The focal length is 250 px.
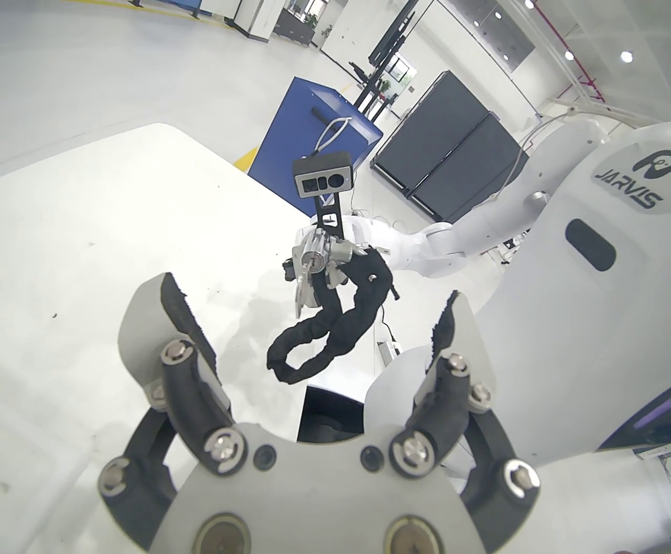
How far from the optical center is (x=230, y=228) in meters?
0.569

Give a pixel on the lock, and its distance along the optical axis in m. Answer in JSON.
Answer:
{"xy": [314, 259], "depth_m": 0.201}

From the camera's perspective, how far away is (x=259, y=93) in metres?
3.094

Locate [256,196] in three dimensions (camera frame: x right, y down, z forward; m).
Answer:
(-0.182, -0.238, 0.700)

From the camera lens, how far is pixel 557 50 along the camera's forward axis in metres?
4.077

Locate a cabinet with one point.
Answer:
(314,131)

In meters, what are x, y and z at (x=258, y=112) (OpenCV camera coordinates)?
(-0.697, -1.886, 2.736)

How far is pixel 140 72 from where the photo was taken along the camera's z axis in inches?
76.06

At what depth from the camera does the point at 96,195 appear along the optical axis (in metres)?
0.425

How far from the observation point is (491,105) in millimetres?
4874

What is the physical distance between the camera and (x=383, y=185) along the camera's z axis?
12.312ft

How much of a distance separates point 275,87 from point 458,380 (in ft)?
14.779

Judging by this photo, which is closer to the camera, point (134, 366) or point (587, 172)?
point (134, 366)

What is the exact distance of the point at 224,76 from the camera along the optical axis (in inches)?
111.73

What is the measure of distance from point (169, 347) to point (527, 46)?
7207mm

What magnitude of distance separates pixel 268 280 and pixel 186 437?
19.23 inches

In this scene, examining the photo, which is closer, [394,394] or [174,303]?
[174,303]

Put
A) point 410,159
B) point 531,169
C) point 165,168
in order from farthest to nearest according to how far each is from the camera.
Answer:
point 410,159 → point 165,168 → point 531,169

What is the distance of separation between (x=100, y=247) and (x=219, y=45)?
470.2 cm
